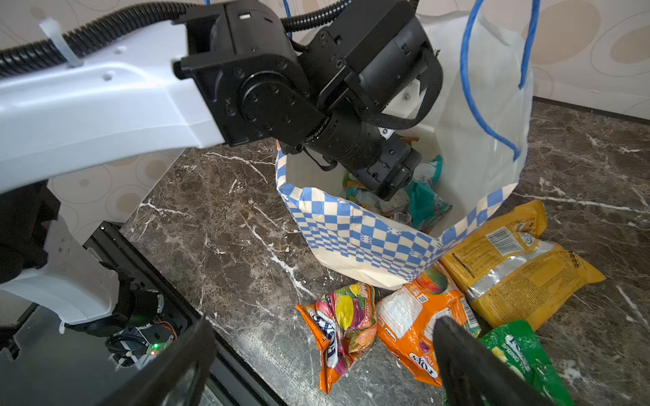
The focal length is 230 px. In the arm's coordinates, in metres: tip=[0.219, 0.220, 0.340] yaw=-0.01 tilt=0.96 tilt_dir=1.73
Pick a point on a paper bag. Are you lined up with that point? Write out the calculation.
Paper bag: at (369, 239)
Where the gripper would land, going straight down: (366, 328)
Gap right in the image ≈ 0.017 m
Gap up in the image ≈ 0.076 m
Image right, in the arm's axes = (cos(yaw), sin(yaw)) = (cos(-0.01), sin(-0.01)) = (1.000, -0.010)
Image up, in the arm's axes = (-sin(yaw), cos(yaw)) = (0.010, 1.000)
Move = gap right * image right + gap up * image up = 0.017 * (1.000, -0.010) + 0.076 * (0.010, 1.000) = (0.018, 0.076) m
New position = tip + move = (0.219, 0.220) + (0.018, 0.076) = (0.237, 0.296) m
Length of the move = sqrt(0.018^2 + 0.076^2) = 0.078 m
Lined up (within 0.02 m)? 0.078 >= 0.02, so no
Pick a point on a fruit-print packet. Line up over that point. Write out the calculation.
Fruit-print packet: at (344, 316)
Where the gripper would land, going straight down: (366, 328)
Gap right in the image ≈ -0.031 m
Gap up in the image ≈ 0.015 m
Image right, in the arm's axes = (cos(yaw), sin(yaw)) = (cos(-0.01), sin(-0.01)) = (1.000, -0.010)
Image up, in the arm's axes = (-sin(yaw), cos(yaw)) = (0.010, 1.000)
Move = gap right * image right + gap up * image up = -0.031 * (1.000, -0.010) + 0.015 * (0.010, 1.000) = (-0.031, 0.015) m
New position = tip + move = (0.219, 0.220) + (-0.031, 0.015) = (0.188, 0.235) m
Length of the move = sqrt((-0.031)^2 + 0.015^2) = 0.034 m
Lined up before the move (within 0.02 m)? 0.034 >= 0.02, so no
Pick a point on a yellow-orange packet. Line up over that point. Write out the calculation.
Yellow-orange packet: at (517, 267)
Where the gripper would land, going straight down: (366, 328)
Gap right in the image ≈ 0.228 m
Gap up in the image ≈ 0.079 m
Image right, in the arm's axes = (cos(yaw), sin(yaw)) = (cos(-0.01), sin(-0.01)) = (1.000, -0.010)
Image up, in the arm's axes = (-sin(yaw), cos(yaw)) = (0.010, 1.000)
Move = gap right * image right + gap up * image up = 0.228 * (1.000, -0.010) + 0.079 * (0.010, 1.000) = (0.229, 0.077) m
New position = tip + move = (0.219, 0.220) + (0.229, 0.077) = (0.448, 0.297) m
Length of the move = sqrt(0.229^2 + 0.077^2) = 0.242 m
Lined up before the move (within 0.02 m)? 0.242 >= 0.02, so no
